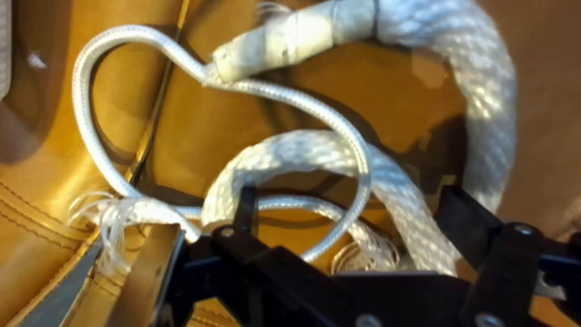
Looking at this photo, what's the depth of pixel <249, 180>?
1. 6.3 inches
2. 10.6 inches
1
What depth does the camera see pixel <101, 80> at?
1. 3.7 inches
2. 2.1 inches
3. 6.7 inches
3
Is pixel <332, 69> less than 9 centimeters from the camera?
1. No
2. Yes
1
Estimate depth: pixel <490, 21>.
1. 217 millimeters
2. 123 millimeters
2
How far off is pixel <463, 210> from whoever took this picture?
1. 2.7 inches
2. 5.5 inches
2
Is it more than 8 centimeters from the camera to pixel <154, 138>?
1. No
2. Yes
2
